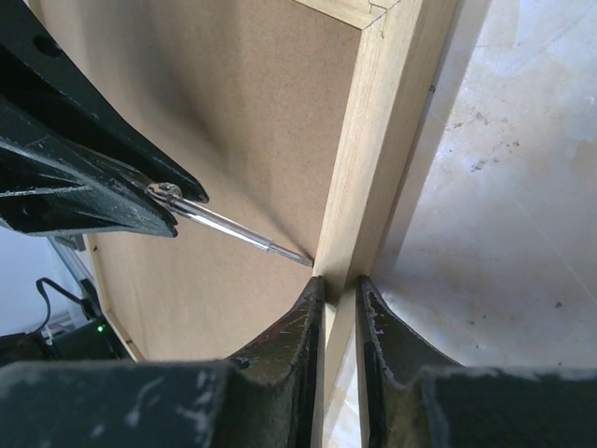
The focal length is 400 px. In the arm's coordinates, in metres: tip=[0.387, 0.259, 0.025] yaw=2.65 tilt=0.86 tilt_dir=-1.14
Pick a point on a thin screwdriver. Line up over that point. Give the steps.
Thin screwdriver: pixel (163, 191)
Going straight down, the gripper lands at: (357, 275)
Offset right in the image ≈ -0.071 m
Offset up in the image ≈ 0.025 m
Image right, in the arm's axes = (cos(yaw), sin(yaw)) = (cos(2.65), sin(2.65)) = (-0.882, 0.472)
Image up, in the arm's axes = (-sin(yaw), cos(yaw)) = (-0.472, -0.882)
Move = offset right * image right + offset up * image up = -0.071 * (-0.882, 0.472) + 0.025 * (-0.472, -0.882) = (0.051, -0.056) m
Goal = tip + move = (0.387, 0.259) + (0.051, -0.056) = (0.438, 0.203) m
Length of the move = sqrt(0.051^2 + (-0.056)^2) = 0.076 m
Lined up before the move (within 0.02 m)? 0.076 >= 0.02, so no
